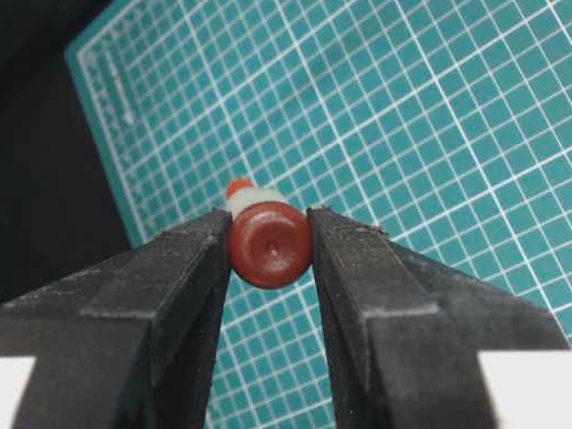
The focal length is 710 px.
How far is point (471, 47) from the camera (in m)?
0.271
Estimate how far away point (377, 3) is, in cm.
29.5
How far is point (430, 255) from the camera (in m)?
0.280
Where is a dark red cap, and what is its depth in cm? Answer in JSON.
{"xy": [271, 235], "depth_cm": 14.9}
